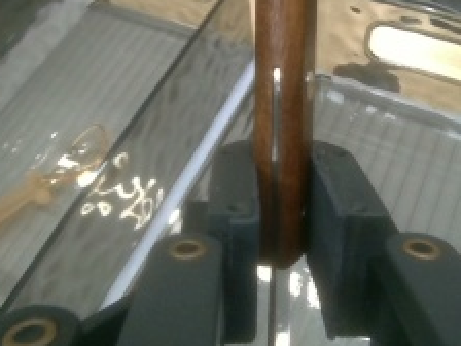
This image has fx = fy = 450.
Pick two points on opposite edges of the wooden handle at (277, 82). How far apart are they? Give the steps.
Physical size ≈ 1.1 cm
Endpoints: (256, 82), (311, 83)
Size in pixels = √((311 - 256)² + (83 - 82)²) = 55 px
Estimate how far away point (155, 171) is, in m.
0.249
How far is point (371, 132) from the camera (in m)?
0.280
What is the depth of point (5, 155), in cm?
30.2
